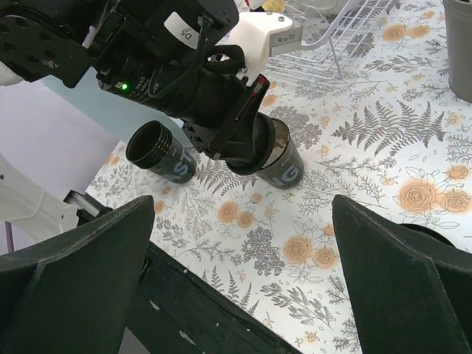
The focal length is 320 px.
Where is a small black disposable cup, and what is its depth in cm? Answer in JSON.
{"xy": [153, 150], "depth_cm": 55.2}
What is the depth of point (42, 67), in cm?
22.4
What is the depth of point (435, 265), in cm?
7.0
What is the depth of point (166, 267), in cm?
56.0
